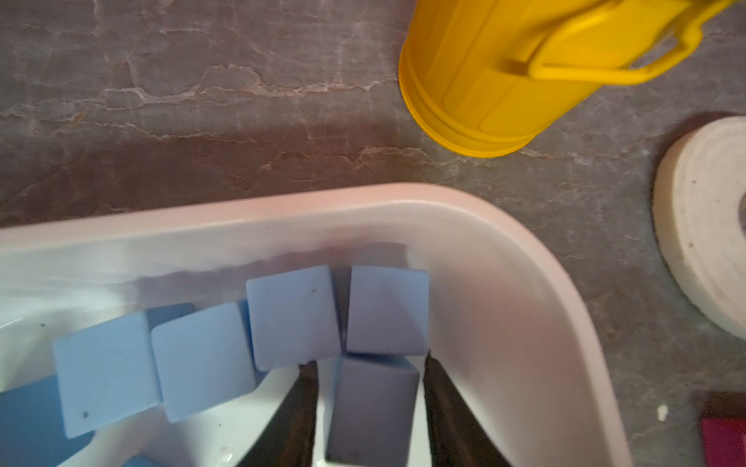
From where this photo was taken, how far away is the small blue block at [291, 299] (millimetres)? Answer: 94 millimetres.
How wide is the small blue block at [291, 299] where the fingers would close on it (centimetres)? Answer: 3.0 centimetres.
